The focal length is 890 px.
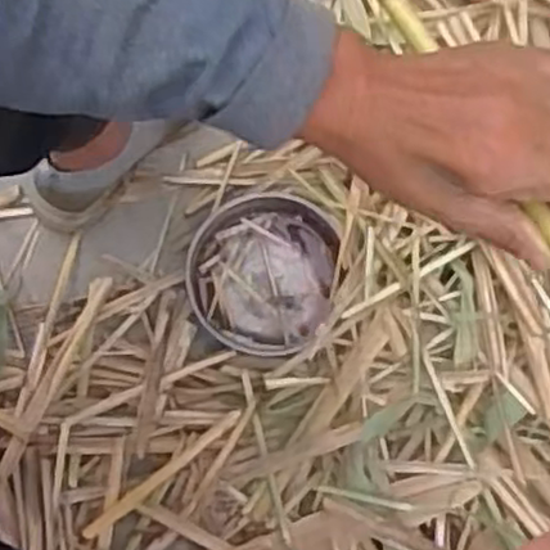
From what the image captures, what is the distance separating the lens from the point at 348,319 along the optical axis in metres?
0.851

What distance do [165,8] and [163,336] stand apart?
531 millimetres

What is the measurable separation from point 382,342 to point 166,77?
1.574 feet

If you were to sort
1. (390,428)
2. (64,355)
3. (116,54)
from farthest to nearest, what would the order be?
(64,355) > (390,428) > (116,54)

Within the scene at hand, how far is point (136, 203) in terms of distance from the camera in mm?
977

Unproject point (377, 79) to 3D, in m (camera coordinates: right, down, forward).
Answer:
(0.049, -0.095, 0.433)

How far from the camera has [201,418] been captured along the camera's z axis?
88.7 centimetres

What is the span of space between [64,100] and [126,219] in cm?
55.8

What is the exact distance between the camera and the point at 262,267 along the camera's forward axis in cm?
94.4

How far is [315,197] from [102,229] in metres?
0.240

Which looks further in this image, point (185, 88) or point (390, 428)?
point (390, 428)

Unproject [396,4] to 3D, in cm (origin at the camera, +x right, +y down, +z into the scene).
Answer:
(6.8, -15.2, 50.2)

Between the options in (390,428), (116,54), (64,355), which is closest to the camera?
(116,54)

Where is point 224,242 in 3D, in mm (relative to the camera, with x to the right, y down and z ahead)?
(-53, -34, 923)

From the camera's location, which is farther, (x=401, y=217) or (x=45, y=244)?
(x=45, y=244)

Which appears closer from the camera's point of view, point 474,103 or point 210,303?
point 474,103

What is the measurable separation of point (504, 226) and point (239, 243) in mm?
508

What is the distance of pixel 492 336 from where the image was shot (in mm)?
838

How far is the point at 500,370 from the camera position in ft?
2.745

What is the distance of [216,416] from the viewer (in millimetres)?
890

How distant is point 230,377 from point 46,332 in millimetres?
201

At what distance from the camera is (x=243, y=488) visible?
874mm

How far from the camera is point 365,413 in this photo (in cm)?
84.0
